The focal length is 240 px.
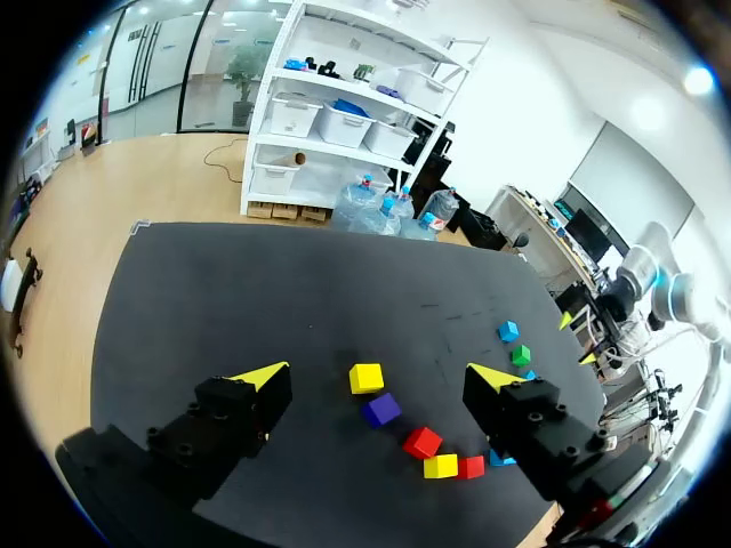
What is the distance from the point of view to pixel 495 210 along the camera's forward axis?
280.8 centimetres

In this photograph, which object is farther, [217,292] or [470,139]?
[470,139]

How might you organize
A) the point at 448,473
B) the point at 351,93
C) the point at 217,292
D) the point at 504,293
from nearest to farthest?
the point at 448,473 < the point at 217,292 < the point at 504,293 < the point at 351,93

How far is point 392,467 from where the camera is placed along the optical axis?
0.713 ft

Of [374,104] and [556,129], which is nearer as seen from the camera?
[374,104]

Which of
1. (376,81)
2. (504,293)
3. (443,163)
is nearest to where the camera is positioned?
(504,293)

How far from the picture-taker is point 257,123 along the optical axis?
100.1cm

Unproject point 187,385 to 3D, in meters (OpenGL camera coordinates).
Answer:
(-0.207, -0.117, -0.184)

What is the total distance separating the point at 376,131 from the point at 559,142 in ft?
8.593

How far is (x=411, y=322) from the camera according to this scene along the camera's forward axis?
382 millimetres

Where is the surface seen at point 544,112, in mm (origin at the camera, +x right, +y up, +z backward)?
(1959, 1950, -1771)

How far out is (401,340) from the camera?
351mm

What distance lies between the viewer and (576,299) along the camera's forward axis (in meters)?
1.821

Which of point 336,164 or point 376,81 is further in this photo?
point 336,164

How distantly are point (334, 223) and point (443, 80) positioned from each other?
1344mm

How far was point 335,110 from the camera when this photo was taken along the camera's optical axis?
1.120 metres

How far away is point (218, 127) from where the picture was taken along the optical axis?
2205 millimetres

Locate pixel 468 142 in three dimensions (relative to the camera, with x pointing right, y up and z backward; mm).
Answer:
(958, 1425, -2074)

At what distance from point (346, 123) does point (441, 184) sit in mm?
1267

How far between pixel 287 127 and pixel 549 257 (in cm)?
327.7

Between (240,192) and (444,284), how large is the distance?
176.8 cm

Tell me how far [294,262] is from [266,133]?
124.6 centimetres

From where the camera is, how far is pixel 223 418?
0.054 metres
